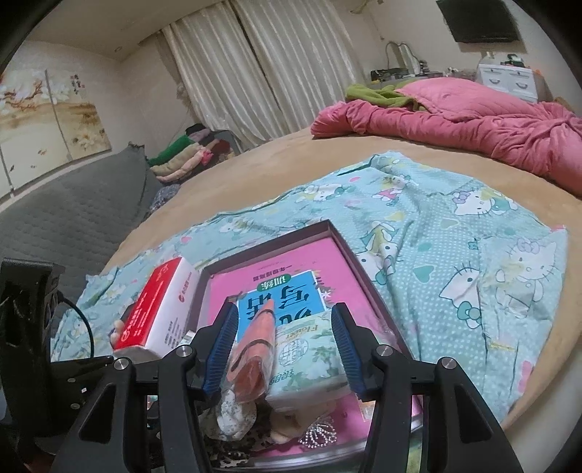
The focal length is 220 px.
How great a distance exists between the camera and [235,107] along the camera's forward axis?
7.596 feet

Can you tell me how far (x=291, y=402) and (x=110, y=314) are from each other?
581 mm

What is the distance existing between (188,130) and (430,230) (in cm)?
290.6

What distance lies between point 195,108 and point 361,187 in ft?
8.746

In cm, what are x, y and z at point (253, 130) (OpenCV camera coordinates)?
(-42.0, -148.9, 251.1)

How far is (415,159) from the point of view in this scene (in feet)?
1.605

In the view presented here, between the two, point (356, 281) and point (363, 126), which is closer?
point (356, 281)

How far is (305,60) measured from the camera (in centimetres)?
209.3

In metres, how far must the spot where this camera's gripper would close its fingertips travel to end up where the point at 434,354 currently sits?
0.145

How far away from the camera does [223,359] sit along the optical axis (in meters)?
0.087

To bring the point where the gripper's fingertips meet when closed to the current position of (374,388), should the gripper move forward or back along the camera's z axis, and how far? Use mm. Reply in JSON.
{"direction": "back", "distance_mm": 68}

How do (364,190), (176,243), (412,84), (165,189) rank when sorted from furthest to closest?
1. (165,189)
2. (412,84)
3. (176,243)
4. (364,190)

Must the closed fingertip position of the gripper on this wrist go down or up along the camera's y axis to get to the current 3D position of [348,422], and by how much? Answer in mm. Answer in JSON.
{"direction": "down", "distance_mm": 105}

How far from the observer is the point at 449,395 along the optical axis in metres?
0.047

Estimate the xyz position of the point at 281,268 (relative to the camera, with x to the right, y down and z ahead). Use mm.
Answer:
(-8, 29, 334)

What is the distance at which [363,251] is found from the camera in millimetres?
302

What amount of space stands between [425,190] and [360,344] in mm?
341

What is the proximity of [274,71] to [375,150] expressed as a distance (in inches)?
94.97

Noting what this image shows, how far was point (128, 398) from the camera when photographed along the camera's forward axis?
47 millimetres

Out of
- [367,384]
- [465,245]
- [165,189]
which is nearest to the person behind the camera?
[367,384]

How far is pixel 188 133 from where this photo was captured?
233.7cm

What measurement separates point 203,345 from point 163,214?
114.9 cm

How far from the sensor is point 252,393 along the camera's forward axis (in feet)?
0.390

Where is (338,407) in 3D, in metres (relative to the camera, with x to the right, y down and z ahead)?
(0.044, 0.134, 0.153)

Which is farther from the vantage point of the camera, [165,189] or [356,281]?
[165,189]

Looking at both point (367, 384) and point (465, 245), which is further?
point (465, 245)

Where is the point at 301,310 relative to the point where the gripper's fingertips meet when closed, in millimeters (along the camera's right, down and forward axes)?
(16, 36, 128)
